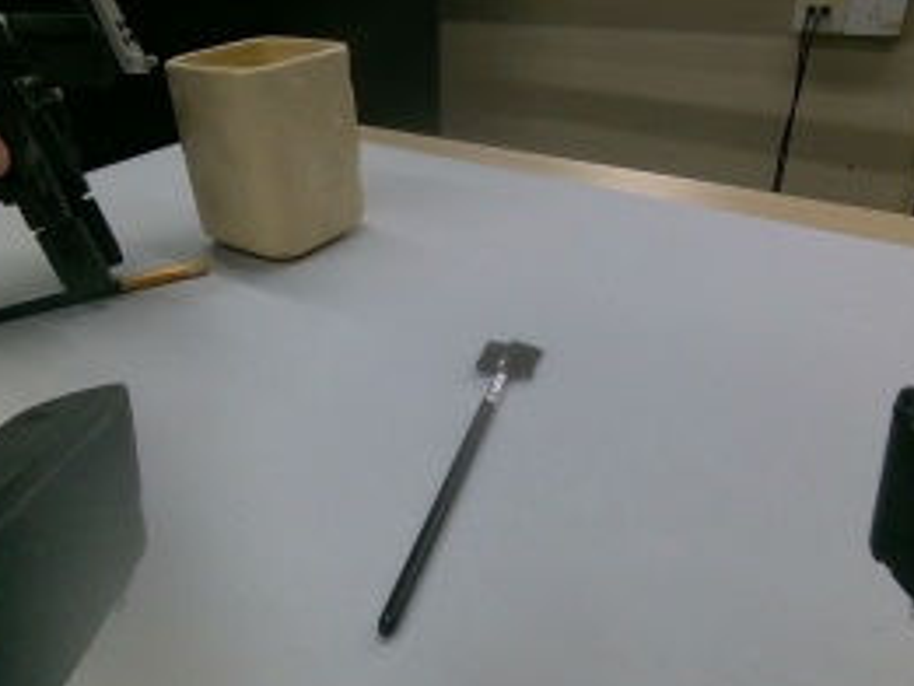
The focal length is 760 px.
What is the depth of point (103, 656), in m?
0.221
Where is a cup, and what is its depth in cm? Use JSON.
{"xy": [260, 89], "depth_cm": 39.0}
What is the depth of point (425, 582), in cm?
23.7
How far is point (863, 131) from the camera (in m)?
1.339
